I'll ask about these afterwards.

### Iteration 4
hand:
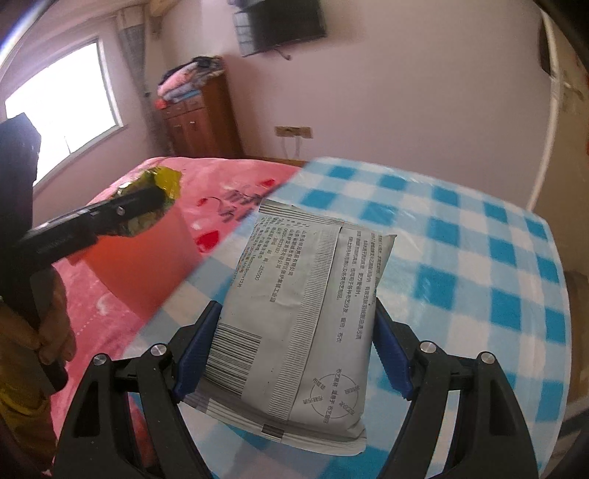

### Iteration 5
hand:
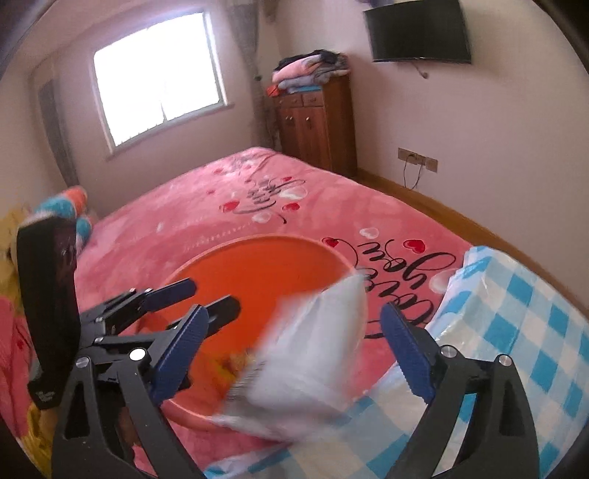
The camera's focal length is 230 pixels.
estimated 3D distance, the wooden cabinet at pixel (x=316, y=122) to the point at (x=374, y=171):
0.66 m
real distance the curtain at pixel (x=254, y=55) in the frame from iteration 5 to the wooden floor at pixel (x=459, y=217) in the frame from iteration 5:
2.57 m
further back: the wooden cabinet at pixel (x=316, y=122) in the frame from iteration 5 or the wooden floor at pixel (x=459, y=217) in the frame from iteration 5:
the wooden cabinet
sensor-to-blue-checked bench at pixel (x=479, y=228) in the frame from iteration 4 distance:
0.29 m
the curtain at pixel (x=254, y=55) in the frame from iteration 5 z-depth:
1.84 m
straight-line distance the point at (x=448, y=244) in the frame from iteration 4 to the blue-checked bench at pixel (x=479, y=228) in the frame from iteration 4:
0.09 m
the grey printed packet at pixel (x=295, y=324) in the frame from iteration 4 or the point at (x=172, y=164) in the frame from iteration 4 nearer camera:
the grey printed packet at pixel (x=295, y=324) in the frame from iteration 4
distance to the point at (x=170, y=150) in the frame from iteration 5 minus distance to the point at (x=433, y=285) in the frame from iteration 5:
1.61 m
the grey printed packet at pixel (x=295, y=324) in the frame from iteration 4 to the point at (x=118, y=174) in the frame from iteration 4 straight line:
2.90 m
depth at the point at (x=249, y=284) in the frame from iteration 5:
0.28 m
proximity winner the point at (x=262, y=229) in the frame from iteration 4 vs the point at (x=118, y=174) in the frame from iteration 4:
the point at (x=262, y=229) in the frame from iteration 4
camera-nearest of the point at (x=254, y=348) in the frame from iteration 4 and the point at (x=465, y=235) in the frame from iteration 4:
the point at (x=254, y=348) in the frame from iteration 4
